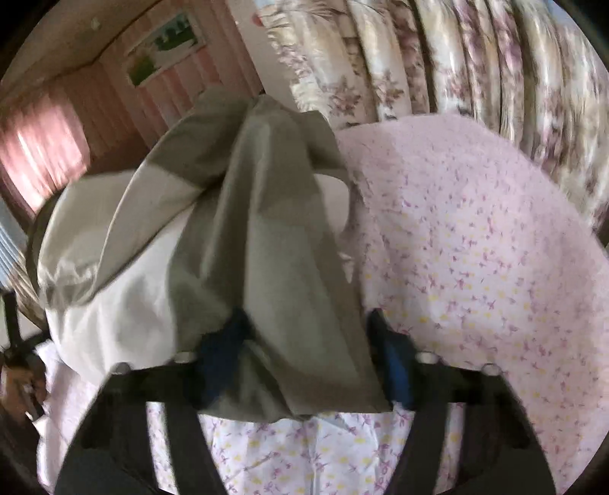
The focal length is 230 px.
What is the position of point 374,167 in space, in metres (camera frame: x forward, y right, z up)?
(0.218, 0.069, 0.083)

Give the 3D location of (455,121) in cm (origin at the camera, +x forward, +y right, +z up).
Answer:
(24.7, 21.5, 18.4)

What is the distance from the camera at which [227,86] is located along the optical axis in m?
2.309

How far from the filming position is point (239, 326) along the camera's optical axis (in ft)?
0.330

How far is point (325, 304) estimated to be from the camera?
0.307 ft

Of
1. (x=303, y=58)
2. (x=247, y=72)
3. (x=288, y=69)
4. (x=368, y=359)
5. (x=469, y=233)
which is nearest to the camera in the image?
(x=368, y=359)

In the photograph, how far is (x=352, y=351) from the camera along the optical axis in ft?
0.286

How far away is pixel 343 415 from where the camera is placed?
0.301ft

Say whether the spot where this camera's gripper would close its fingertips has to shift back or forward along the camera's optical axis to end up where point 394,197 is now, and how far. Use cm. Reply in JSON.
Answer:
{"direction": "forward", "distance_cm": 5.1}

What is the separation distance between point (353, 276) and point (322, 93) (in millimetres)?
301

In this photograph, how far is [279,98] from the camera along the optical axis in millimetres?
2019

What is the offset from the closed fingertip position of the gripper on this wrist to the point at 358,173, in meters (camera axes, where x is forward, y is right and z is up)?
(0.089, 0.051, 0.112)

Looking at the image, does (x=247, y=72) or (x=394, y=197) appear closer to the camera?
(x=394, y=197)

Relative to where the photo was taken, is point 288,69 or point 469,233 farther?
point 288,69

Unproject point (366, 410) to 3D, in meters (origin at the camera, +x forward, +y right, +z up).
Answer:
(0.080, 0.026, -0.068)

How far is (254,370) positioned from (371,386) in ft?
0.178

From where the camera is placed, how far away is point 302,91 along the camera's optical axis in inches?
13.52

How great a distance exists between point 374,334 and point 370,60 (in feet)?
1.130

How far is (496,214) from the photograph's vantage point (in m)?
0.134

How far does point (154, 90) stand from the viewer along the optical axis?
2.159 metres

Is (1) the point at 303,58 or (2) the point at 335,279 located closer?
(2) the point at 335,279

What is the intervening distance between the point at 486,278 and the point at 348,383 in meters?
0.102

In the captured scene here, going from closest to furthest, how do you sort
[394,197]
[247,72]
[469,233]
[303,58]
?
1. [469,233]
2. [394,197]
3. [303,58]
4. [247,72]

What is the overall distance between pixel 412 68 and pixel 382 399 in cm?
39.5

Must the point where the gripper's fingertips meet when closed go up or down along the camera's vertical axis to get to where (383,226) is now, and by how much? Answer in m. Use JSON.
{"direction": "up", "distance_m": 0.054}

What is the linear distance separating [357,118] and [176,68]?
3.251 metres

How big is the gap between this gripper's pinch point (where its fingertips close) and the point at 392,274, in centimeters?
5.7
